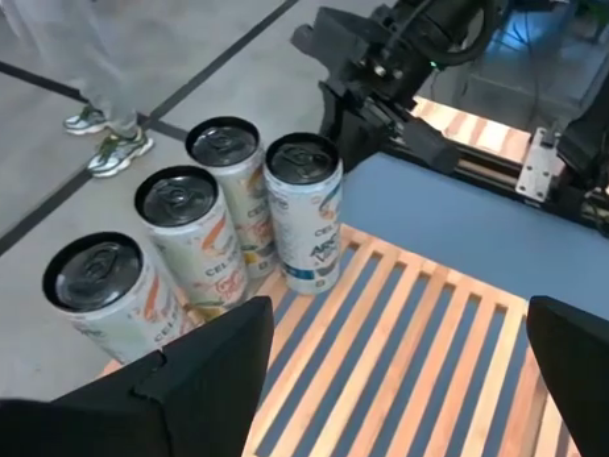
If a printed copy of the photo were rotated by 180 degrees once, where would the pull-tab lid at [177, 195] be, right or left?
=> Right.
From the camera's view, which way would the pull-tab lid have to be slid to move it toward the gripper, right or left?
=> Right.
